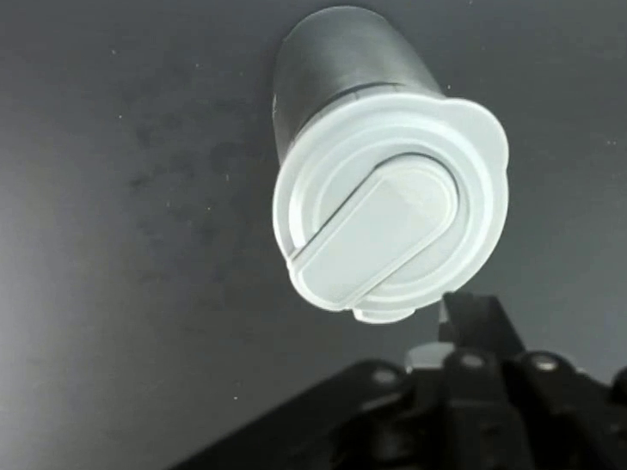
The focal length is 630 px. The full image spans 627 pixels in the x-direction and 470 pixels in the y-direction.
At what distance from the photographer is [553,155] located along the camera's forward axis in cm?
47.6

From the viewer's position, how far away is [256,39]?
1.423 ft

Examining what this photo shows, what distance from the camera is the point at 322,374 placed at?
0.557 m

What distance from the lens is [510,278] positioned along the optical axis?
52.1cm

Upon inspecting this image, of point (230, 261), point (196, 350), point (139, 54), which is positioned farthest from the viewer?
point (196, 350)

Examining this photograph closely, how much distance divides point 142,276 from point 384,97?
0.340 metres

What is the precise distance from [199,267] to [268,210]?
0.242ft

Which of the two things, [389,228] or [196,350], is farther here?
[196,350]

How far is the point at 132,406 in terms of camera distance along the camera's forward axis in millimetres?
564

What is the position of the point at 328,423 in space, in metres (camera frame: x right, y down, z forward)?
(0.003, 0.032, 0.104)

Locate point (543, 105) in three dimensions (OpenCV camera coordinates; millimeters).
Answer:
(169, -96, 459)

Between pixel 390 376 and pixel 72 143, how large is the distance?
398mm

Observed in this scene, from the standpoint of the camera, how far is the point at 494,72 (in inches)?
17.63

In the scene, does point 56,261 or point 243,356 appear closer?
point 56,261

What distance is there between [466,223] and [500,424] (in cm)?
15.8

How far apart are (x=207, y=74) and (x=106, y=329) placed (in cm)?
22.8

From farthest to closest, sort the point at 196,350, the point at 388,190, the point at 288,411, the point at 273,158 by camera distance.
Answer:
1. the point at 196,350
2. the point at 273,158
3. the point at 388,190
4. the point at 288,411

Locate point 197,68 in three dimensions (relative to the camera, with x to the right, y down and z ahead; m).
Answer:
(-0.078, -0.113, 0.441)

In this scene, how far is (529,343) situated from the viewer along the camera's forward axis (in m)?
0.551

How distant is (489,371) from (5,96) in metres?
0.420

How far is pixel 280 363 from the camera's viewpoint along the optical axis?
1.805ft

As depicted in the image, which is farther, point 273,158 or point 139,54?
point 273,158

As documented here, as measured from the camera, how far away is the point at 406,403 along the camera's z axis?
0.386ft
